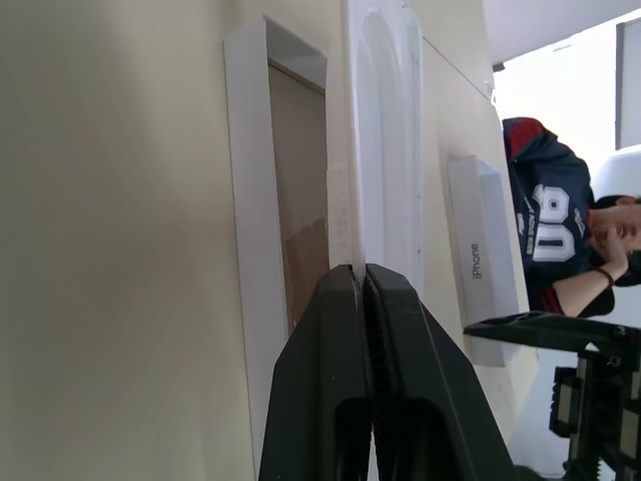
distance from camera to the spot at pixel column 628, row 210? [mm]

approximately 936 mm

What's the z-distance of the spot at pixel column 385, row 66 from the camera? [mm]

approximately 153 mm

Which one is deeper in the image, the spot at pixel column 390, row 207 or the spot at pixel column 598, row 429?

the spot at pixel column 598, row 429

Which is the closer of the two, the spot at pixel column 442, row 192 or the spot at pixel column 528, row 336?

the spot at pixel column 528, row 336

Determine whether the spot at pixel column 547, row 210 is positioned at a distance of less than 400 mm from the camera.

nope

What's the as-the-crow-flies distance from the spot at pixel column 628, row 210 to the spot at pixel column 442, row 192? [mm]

approximately 843 mm

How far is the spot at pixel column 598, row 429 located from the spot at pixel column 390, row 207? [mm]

approximately 158 mm

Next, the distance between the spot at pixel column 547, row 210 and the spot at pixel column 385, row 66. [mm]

approximately 943 mm

